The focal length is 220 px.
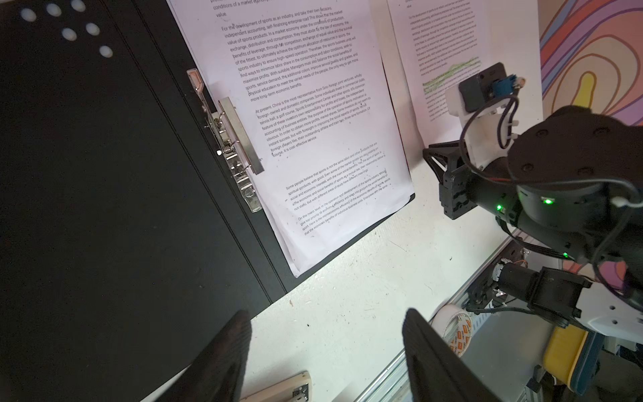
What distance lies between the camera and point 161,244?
0.212 meters

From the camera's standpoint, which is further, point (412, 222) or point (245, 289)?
point (412, 222)

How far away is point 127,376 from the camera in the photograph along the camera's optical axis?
0.701ft

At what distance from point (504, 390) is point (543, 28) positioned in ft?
2.758

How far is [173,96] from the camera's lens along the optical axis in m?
0.201

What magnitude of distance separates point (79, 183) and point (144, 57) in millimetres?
110

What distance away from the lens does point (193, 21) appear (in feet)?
0.658

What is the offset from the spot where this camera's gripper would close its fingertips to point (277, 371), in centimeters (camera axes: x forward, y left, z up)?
(19.5, 5.8, -15.8)

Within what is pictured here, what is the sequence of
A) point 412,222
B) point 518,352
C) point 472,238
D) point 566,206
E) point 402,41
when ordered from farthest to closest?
point 518,352, point 472,238, point 412,222, point 402,41, point 566,206

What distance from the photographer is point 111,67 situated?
0.181 metres

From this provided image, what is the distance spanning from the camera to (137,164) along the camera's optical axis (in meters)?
0.196

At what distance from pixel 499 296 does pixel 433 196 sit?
0.326 metres

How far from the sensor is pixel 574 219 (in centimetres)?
17.0

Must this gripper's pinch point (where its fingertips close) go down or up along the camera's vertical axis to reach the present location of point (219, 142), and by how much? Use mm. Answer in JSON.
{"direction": "up", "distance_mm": 101}

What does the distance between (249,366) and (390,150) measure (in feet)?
1.041

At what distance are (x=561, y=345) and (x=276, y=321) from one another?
2.965 feet

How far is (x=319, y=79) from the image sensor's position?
260 mm

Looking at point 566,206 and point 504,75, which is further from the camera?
point 504,75

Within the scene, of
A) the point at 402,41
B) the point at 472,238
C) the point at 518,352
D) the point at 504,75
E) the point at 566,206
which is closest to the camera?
the point at 566,206

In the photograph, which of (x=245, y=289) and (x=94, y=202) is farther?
(x=245, y=289)

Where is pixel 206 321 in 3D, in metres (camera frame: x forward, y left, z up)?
(0.240, 0.124, -0.123)

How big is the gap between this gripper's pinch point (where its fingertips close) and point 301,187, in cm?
18.6

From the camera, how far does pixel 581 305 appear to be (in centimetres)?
35.8

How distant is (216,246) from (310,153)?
14.0 centimetres

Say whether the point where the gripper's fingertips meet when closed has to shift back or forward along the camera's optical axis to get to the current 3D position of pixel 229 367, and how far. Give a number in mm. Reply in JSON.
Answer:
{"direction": "back", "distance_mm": 18}

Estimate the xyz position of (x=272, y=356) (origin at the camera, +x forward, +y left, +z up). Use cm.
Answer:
(28.3, 6.3, -18.7)

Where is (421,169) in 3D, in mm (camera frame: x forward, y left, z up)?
(356, -157, 43)
